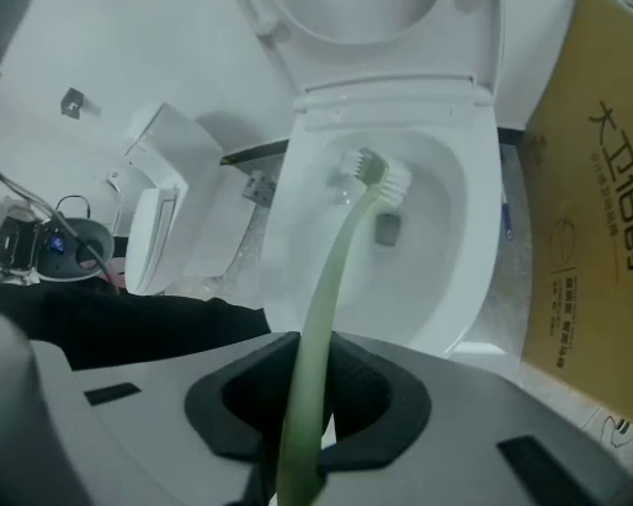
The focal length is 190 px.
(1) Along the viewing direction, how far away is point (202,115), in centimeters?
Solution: Approximately 64.4 centimeters.
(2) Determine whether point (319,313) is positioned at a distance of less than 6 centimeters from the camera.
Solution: No
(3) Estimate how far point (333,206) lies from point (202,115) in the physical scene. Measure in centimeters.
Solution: About 82.4 centimeters, straight-line.
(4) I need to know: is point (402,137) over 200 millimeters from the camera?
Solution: Yes
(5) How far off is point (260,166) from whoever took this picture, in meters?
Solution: It's about 0.942 meters away.
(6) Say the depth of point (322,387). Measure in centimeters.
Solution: I'd say 8.8 centimeters.
